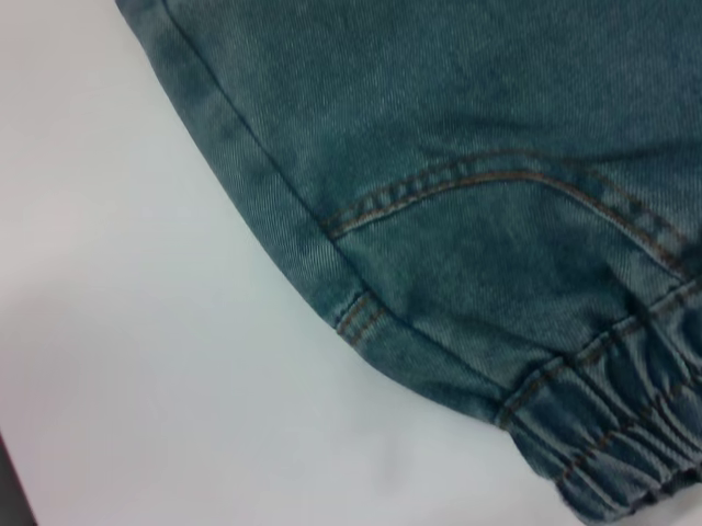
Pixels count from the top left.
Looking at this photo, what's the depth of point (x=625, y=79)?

Maybe 20 centimetres.

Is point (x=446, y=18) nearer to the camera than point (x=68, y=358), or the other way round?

I'd say point (x=446, y=18).

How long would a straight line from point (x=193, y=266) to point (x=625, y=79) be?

I'd say 15 centimetres.

